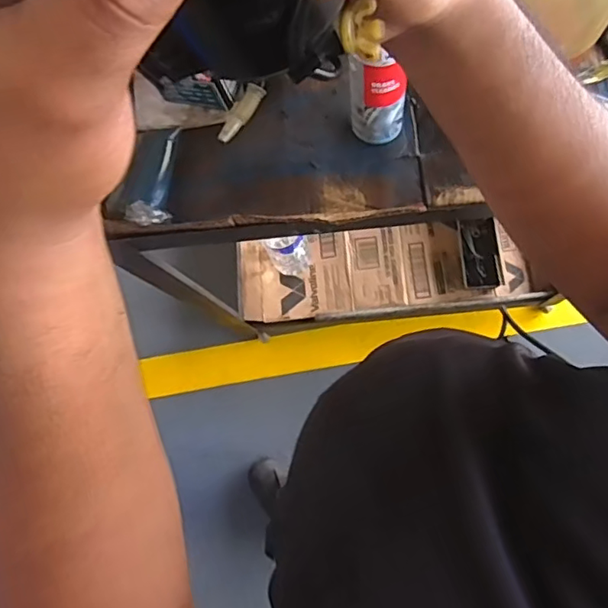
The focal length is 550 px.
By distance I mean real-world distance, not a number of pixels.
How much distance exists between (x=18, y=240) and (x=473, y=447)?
0.766 feet

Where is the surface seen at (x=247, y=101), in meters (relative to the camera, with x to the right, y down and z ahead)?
(-0.071, -0.266, 0.709)

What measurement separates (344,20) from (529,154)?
0.421ft

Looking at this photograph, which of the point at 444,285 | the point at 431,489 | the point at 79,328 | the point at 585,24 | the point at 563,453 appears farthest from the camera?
the point at 444,285

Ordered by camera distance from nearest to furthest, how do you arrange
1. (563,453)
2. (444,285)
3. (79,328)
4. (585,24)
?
(79,328)
(563,453)
(585,24)
(444,285)

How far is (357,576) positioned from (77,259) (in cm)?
18.6

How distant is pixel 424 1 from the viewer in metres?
0.19

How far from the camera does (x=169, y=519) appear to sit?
0.28m

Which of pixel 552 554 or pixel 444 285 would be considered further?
pixel 444 285

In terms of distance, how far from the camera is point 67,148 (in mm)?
143

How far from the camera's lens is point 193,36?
184mm

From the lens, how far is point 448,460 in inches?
11.67

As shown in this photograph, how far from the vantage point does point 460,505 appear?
0.26 metres

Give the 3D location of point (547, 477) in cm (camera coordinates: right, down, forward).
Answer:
(10.9, 7.6, 24.2)

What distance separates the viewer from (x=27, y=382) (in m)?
0.20

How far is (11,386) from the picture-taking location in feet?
0.65

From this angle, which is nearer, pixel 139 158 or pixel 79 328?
pixel 79 328

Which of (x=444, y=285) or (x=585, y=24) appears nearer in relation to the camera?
(x=585, y=24)

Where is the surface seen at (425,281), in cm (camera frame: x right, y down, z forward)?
(31.9, -6.2, 140.0)

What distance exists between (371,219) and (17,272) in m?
0.48

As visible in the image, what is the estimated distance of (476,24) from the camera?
22.7 cm

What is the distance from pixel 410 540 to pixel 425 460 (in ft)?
0.18

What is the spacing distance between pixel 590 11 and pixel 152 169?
1.943 feet
